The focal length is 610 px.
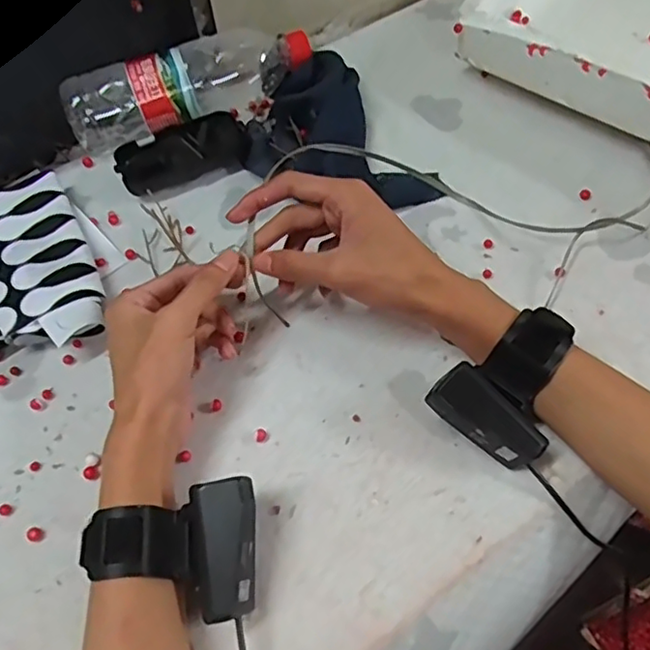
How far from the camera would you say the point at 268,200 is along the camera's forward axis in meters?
0.400

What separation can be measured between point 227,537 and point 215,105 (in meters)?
0.399

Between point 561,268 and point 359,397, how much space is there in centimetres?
18.2

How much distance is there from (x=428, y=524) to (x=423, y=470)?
0.034m

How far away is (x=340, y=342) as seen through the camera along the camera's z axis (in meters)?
0.440

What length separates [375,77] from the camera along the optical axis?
0.583 metres

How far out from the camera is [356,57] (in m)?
0.597

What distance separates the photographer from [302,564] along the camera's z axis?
358mm

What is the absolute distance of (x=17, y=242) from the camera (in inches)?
18.56

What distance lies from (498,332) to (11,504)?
32.1 centimetres

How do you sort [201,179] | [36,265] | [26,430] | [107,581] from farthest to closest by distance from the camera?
1. [201,179]
2. [36,265]
3. [26,430]
4. [107,581]

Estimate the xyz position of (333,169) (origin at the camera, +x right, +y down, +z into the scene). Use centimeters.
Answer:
(0.7, -13.1, 51.6)

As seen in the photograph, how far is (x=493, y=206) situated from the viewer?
500 millimetres

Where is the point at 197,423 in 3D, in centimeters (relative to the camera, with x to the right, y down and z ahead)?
(-8.5, 6.5, 40.7)

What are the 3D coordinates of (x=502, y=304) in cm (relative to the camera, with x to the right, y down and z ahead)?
(11.3, -1.3, 39.1)

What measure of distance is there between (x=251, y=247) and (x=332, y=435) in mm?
136

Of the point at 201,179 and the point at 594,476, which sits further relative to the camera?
the point at 201,179

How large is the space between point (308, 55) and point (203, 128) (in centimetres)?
11.6

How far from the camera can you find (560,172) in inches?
20.17

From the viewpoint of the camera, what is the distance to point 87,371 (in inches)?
17.05

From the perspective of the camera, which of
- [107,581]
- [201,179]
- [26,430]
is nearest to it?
[107,581]

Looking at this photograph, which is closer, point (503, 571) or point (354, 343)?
point (503, 571)

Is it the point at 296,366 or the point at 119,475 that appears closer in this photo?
the point at 119,475
